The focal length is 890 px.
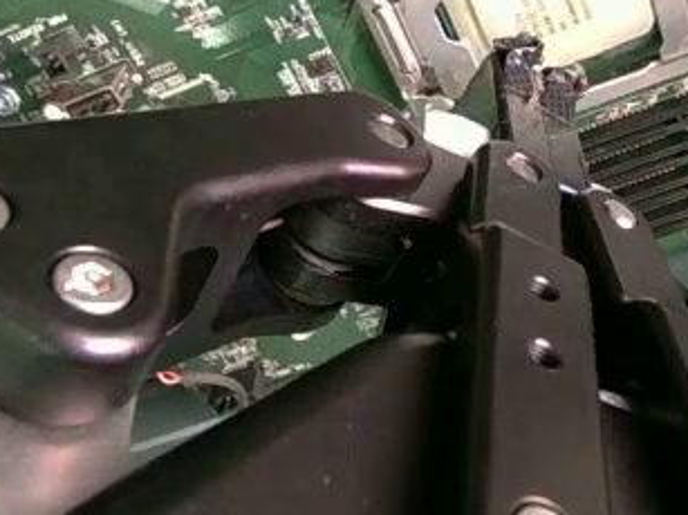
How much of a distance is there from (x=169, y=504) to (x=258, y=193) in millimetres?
40

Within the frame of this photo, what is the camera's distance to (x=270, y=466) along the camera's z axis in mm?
72

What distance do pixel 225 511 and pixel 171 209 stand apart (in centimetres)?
3.1

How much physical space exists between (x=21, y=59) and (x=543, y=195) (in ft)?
0.496

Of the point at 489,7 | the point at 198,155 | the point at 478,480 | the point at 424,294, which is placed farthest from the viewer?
the point at 489,7

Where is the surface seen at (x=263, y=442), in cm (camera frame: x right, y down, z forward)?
(-0.6, 1.4, 7.4)

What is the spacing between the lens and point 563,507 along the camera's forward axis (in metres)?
0.069

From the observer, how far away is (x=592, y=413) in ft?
0.264

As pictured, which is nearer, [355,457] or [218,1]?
[355,457]

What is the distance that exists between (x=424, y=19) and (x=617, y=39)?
4.5 cm

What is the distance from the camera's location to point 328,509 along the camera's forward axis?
0.231 feet

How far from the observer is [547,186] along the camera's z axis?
0.123 m

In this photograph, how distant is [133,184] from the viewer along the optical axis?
87 millimetres

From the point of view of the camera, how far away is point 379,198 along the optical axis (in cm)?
11.1

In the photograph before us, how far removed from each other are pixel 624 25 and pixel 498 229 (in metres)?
0.115

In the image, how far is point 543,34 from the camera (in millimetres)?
197

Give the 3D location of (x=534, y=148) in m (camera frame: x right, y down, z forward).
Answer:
(0.030, -0.017, 0.136)

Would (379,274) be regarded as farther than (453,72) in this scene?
No

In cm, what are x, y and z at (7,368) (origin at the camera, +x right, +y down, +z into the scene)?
(-2.5, 0.8, 7.2)

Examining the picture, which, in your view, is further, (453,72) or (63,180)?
(453,72)

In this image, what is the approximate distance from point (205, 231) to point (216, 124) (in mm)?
14

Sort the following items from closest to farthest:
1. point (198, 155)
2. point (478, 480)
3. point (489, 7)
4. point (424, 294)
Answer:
point (478, 480), point (198, 155), point (424, 294), point (489, 7)

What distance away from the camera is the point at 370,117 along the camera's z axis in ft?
0.379
